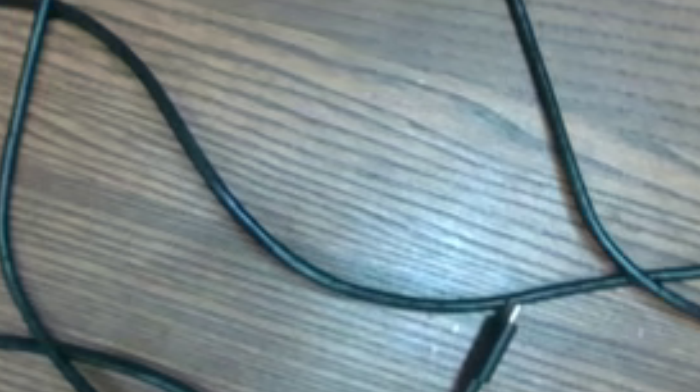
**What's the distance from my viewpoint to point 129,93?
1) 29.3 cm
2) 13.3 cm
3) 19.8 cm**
1

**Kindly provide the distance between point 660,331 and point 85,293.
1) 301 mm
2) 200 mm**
2

